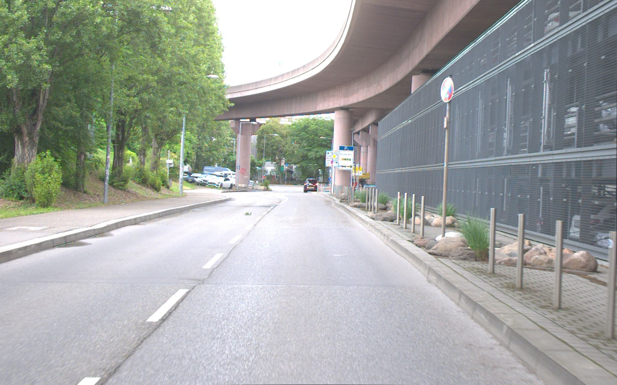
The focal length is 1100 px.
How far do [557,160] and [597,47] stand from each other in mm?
3756

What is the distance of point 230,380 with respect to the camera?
26.2 feet

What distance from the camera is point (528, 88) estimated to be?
2790cm

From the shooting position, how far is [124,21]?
139ft

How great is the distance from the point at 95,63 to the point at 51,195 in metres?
5.37

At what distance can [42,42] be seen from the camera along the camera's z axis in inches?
1415

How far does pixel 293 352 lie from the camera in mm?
9425

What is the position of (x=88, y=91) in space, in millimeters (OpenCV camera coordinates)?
(-8051, -3557, 40638)

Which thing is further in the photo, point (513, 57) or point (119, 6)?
point (119, 6)

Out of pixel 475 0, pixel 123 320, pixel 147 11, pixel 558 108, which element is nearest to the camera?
pixel 123 320

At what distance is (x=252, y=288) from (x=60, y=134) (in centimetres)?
2689

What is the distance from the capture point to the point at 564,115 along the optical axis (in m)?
23.3

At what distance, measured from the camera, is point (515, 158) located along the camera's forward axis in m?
29.4

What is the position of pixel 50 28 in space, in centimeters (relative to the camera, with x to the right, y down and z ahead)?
(-866, -539, 3724)

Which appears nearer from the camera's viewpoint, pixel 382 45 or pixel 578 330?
pixel 578 330

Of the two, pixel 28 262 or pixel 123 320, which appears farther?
pixel 28 262

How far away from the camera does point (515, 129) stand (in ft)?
96.7

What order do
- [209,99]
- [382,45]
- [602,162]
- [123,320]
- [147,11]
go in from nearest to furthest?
[123,320] < [602,162] < [147,11] < [209,99] < [382,45]

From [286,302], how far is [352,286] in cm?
196

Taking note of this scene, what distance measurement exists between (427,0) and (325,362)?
1952 inches

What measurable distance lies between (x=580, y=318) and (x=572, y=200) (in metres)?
12.1

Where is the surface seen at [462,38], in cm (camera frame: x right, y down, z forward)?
(745, -714, 5246)

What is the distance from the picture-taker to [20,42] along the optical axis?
3662 centimetres
